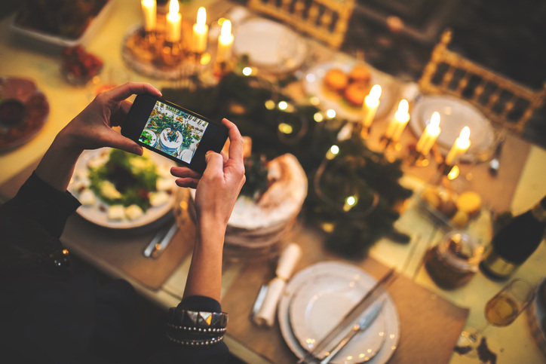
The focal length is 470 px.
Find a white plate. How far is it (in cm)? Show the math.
Position in the image: (99, 206)
Edges: (69, 190), (173, 201)
Size in the image = √((173 - 69)² + (201 - 190)²) = 105 px
Real size ≈ 24.8 cm
Distance = focal length × real size / size in the image = 470 × 24.8 / 105 = 111.0 cm
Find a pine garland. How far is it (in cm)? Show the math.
Position in the image: (311, 157)
Edges: (164, 89), (406, 236)
Size in the image = √((406 - 164)² + (236 - 89)²) = 283 px
Real size ≈ 75.1 cm
Distance = focal length × real size / size in the image = 470 × 75.1 / 283 = 124.7 cm
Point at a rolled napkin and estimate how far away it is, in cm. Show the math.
Position in the image: (277, 285)
Edges: (260, 325), (296, 243)
Size in the image = √((296 - 260)² + (325 - 243)²) = 90 px
Real size ≈ 20.0 cm
Distance = focal length × real size / size in the image = 470 × 20.0 / 90 = 104.4 cm
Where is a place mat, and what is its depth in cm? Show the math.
Position in the image: (129, 249)
Edges: (61, 238), (185, 256)
Size in the image = √((185 - 61)² + (256 - 238)²) = 125 px
Real size ≈ 28.9 cm
Distance = focal length × real size / size in the image = 470 × 28.9 / 125 = 108.7 cm
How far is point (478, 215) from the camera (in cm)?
127.7
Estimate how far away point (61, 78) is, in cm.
137.5
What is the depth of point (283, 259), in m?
1.102
